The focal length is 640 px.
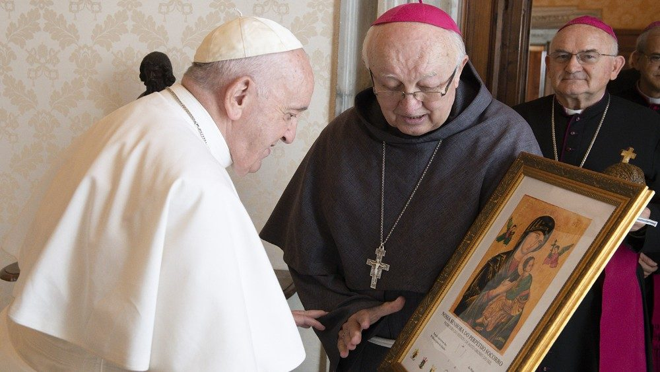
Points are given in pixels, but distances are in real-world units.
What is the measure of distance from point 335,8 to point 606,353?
213 centimetres

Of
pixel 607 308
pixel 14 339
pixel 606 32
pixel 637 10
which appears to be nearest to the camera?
pixel 14 339

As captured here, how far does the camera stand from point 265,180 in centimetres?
360

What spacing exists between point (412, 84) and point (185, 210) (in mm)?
922

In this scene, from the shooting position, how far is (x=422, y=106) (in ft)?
6.87

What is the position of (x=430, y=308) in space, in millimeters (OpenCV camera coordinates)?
(291, 354, 1856)

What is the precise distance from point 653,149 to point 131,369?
91.9 inches

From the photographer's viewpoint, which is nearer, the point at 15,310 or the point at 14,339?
the point at 15,310

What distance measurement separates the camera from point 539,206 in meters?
1.69

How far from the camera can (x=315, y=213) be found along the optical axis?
96.6 inches

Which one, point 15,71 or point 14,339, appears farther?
point 15,71

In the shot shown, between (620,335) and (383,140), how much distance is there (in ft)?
3.64

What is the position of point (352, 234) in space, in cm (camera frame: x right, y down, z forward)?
(8, 17, 229)

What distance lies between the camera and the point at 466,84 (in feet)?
7.52

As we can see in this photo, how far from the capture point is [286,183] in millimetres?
3600

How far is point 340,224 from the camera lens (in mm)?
2303

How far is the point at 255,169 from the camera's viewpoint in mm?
1960

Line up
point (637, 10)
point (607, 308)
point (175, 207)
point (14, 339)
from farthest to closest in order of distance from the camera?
point (637, 10)
point (607, 308)
point (14, 339)
point (175, 207)

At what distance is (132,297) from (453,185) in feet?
3.65

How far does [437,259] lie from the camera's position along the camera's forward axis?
203 centimetres

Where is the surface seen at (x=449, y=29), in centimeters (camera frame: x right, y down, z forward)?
(40, -52, 213)

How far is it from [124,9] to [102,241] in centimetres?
239
